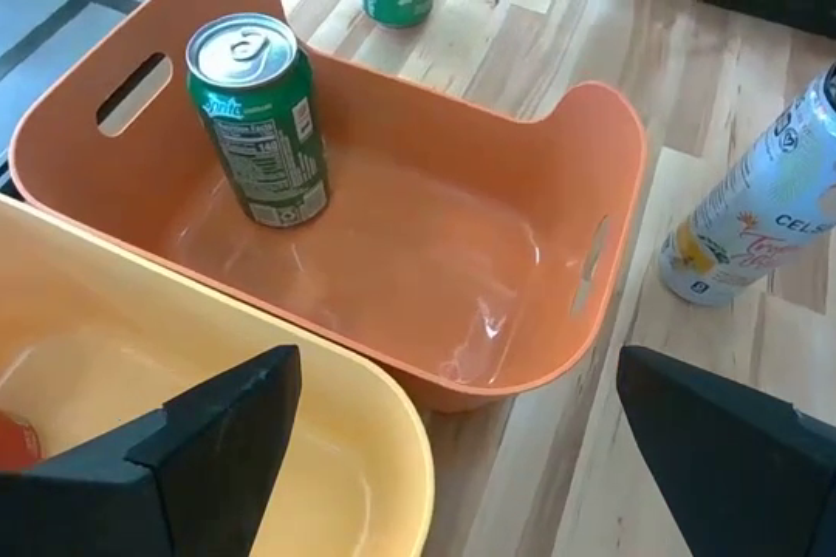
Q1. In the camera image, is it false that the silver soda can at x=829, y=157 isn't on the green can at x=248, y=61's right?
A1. yes

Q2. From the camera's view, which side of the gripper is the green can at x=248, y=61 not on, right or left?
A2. right

